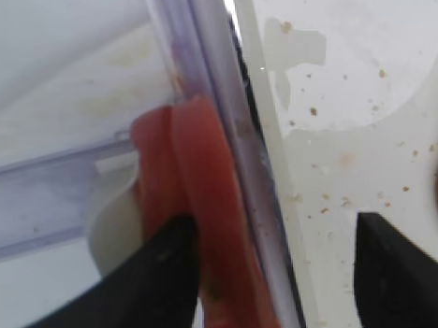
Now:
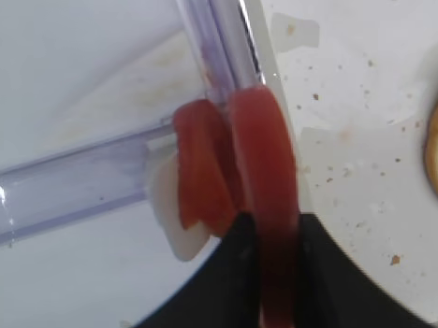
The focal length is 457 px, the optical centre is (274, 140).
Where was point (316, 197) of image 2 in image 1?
[307, 230]
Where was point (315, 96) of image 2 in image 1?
[313, 111]
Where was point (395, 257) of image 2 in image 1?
hidden
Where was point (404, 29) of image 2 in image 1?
[425, 33]
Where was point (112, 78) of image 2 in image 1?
[53, 78]
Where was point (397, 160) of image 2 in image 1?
[405, 189]
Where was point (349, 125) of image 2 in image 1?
[351, 147]
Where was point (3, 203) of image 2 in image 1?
out of view
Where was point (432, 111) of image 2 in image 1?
out of view
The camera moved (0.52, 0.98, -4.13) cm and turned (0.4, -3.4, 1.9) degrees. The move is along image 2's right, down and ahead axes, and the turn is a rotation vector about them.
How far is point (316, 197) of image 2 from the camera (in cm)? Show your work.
Match in image 1: (307, 230)
Lens distortion: small
Without the rotation = (307, 230) rotated by (-0.4, 3.4, -1.9) degrees = (338, 232)
Parallax in y = 232 − 197 = 35 px
Pixels from centre = 232 − 140 = 92 px
Depth = (focal length × move down − pixels from centre × move ahead) / parallax = (457 × 0.98 − 92 × (-4.13)) / 35 = (447.86 − (-379.96)) / 35 = 827.82 / 35 = 23.7 cm
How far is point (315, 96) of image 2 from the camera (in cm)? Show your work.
Match in image 1: (313, 111)
Lens distortion: small
Without the rotation = (313, 111) rotated by (-0.4, 3.4, -1.9) degrees = (340, 112)
Parallax in x = 340 − 315 = 25 px
Pixels from centre = 340 − 274 = 66 px
Depth = (focal length × move right − pixels from centre × move ahead) / parallax = (457 × 0.52 − 66 × (-4.13)) / 25 = (237.64 − (-272.58)) / 25 = 510.22 / 25 = 20.4 cm
